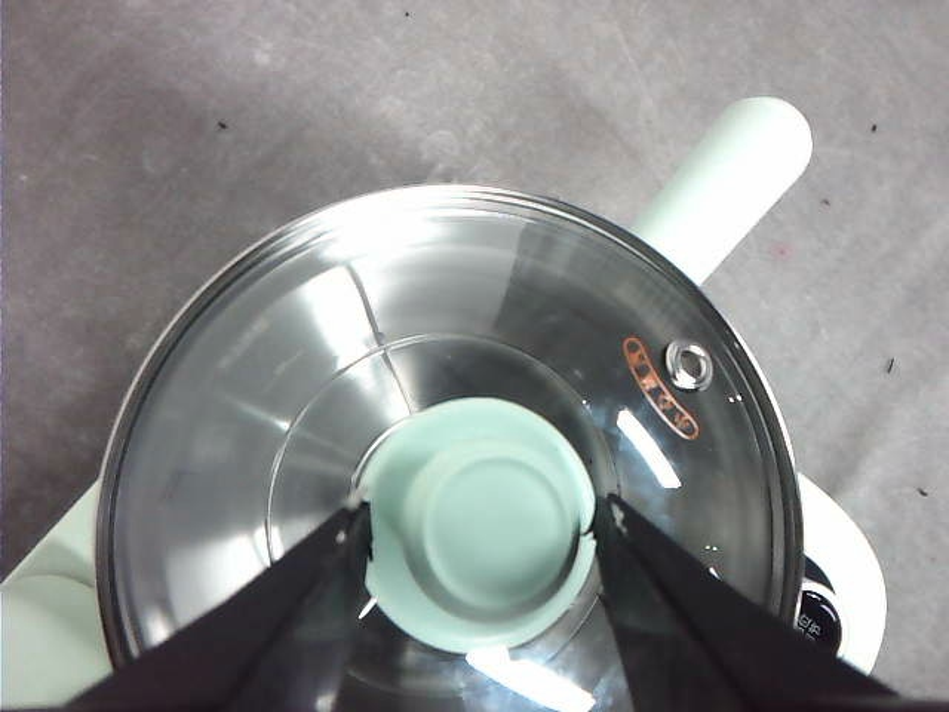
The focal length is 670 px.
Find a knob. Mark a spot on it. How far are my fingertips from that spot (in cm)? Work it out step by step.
Where the fingertips would meet: at (491, 518), depth ≈ 12.3 cm
Knob: at (484, 521), depth ≈ 10.5 cm
Ahead = object depth - fingertip depth = 10.5 - 12.3 = -1.8 cm
Right of the fingertips ≈ -0.1 cm
Down from the fingertips ≈ -0.4 cm
Total distance = √(ahead² + right² + down²) = √((-1.8)² + (-0.1)² + (-0.4)²) = 1.8 cm
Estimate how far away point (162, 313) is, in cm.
29.1
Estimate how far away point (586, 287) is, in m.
0.170
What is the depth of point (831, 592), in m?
0.239
